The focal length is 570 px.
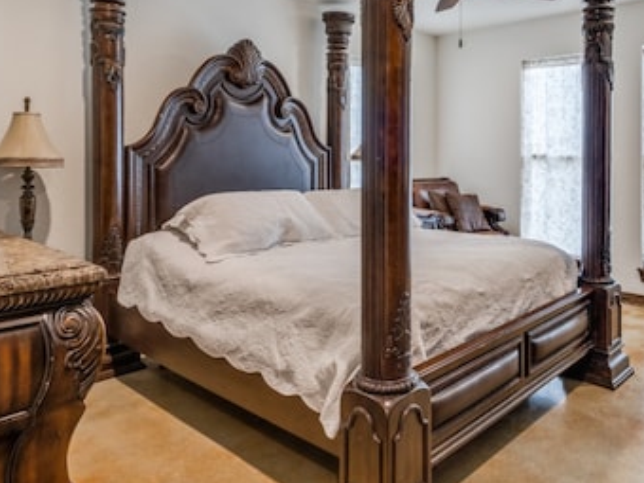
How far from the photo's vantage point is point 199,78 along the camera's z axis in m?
3.93

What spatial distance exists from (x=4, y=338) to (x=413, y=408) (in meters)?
1.28

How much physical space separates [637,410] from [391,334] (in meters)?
1.85

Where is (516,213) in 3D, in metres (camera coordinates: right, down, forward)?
(2.01, -0.29, 5.65)

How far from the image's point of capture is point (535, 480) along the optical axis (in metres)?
2.42

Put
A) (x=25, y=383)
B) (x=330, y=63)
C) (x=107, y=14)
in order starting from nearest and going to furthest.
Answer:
(x=25, y=383)
(x=107, y=14)
(x=330, y=63)

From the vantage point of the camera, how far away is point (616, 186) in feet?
15.6

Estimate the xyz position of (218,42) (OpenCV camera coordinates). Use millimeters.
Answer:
(-759, -1496, 4200)

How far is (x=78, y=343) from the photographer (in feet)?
3.96

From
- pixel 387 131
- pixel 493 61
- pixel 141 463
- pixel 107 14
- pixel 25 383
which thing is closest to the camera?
pixel 25 383

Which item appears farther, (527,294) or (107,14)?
(107,14)

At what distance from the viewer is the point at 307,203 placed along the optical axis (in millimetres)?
3922

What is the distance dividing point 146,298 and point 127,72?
1.52 meters

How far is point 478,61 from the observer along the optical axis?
5.71 meters

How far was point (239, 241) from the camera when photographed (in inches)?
131

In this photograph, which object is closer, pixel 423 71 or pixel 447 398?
pixel 447 398

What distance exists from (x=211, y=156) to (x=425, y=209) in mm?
2237

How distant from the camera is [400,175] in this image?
1825mm

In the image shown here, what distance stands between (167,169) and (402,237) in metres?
2.40

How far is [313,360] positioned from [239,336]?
0.49 metres

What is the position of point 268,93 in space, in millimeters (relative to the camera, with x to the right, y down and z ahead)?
(-402, -1148, 4335)

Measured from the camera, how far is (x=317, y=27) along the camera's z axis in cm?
479

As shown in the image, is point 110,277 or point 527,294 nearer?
point 527,294
